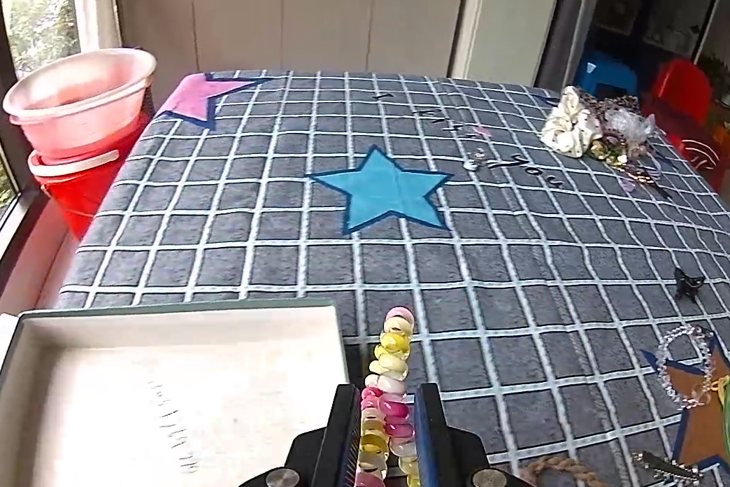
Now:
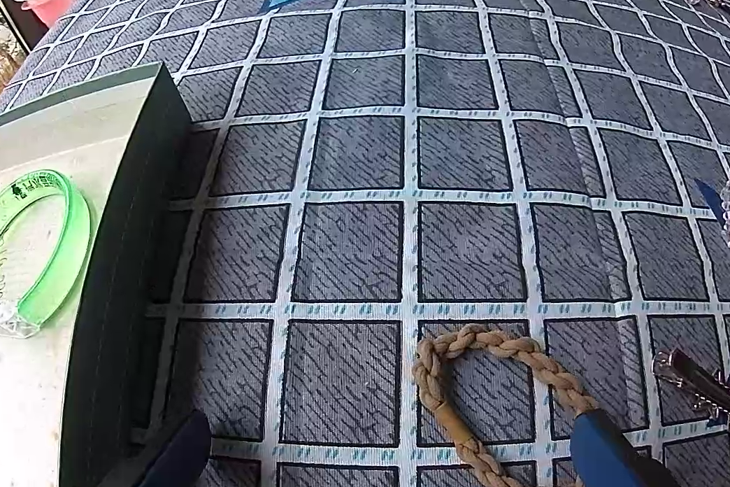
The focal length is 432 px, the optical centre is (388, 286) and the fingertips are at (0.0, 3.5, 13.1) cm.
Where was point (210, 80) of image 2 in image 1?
[334, 300]
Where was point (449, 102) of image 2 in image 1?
[501, 324]
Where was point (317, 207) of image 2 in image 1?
[449, 403]
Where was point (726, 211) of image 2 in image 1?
[659, 365]
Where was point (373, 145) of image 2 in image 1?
[467, 359]
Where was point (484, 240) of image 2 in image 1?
[540, 411]
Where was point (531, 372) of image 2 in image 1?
[574, 475]
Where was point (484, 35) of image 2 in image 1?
[508, 265]
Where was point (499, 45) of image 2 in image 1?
[519, 273]
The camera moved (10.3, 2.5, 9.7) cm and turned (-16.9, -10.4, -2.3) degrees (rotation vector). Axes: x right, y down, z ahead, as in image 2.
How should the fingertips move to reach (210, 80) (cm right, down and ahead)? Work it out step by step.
In image 1: (334, 300)
Lens distortion: too large to triangulate
Depth: about 18.0 cm
Right of the camera: about -8.6 cm
Down from the camera: about -10.0 cm
From the fingertips = (right, down, depth) - fingertips = (-8.6, -10.0, 18.0) - (0.0, 3.5, 13.1) = (-8.6, -13.5, 4.9) cm
If I closed now, would that point be between the fingertips? no
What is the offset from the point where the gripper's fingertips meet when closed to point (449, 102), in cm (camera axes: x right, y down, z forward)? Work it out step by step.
In image 1: (501, 324)
Lens distortion: small
Without the rotation = (501, 324) rotated by (16.9, 10.4, 2.3) degrees = (594, 200)
Parallax in x = 594 - 449 = 145 px
Pixels from centre = 594 - 388 = 206 px
Depth = (focal length * move right - pixels from centre * move ahead) / parallax = (432 * 10.3 - 206 * 9.7) / 145 = (4449.6 - 1998.2) / 145 = 2451.4 / 145 = 16.9 cm
Right of the camera: about 2.6 cm
Down from the camera: about -7.7 cm
From the fingertips = (right, down, depth) - fingertips = (2.6, -7.7, 16.9) - (0.0, 3.5, 13.1) = (2.6, -11.2, 3.8) cm
If I closed now, would that point be between the fingertips? no
